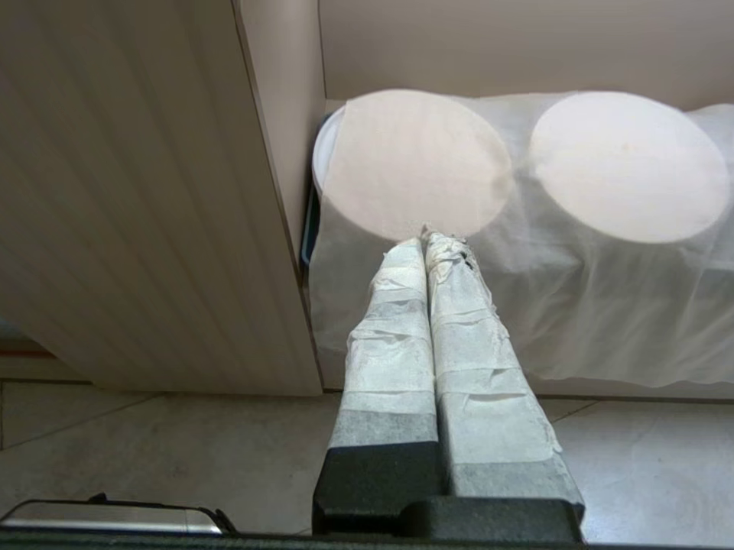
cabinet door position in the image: x=84, y=191
